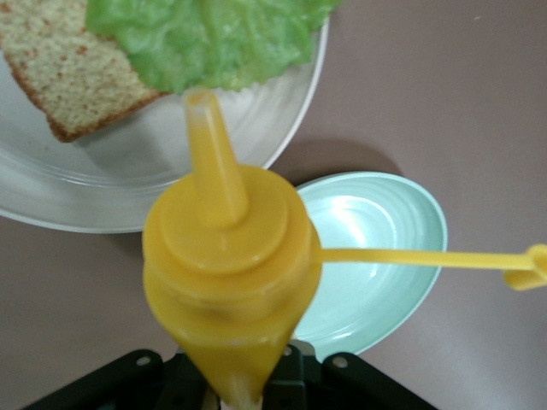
Q: Do you think the bottle at (x=226, y=273) or the plate at (x=172, y=171) is closer to the camera? Return JSON.
A: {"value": "bottle"}
Q: Do you think the lettuce at (x=214, y=35) or point (x=91, y=275) is closer to the camera? Return JSON.
A: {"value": "lettuce at (x=214, y=35)"}
Q: Do you think point (x=415, y=379) or point (x=336, y=386) is closer to the camera? Return JSON.
A: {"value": "point (x=336, y=386)"}
Q: Do you think point (x=308, y=254) or point (x=35, y=50) is closer to the camera? Return JSON.
A: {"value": "point (x=308, y=254)"}
Q: Do you think point (x=359, y=277) or point (x=163, y=159) is closer to the camera? Return JSON.
A: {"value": "point (x=163, y=159)"}
Q: Tell me how far it is between the plate at (x=172, y=171) and the bottle at (x=226, y=273). I need it in m. Return JSON.
A: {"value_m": 0.13}
